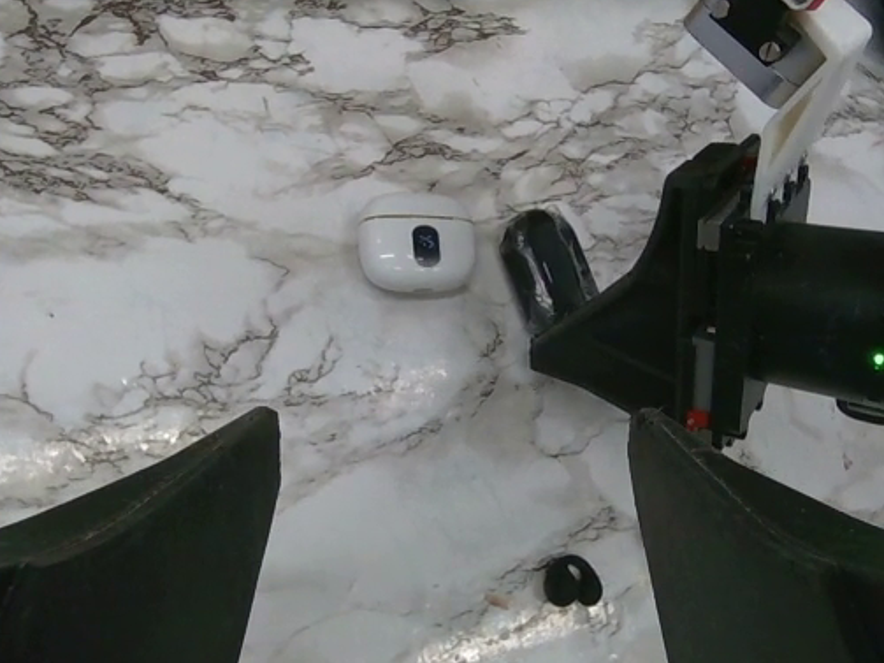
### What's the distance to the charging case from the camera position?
That's 0.302 meters.

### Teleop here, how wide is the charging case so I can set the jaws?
Roughly 0.052 meters.

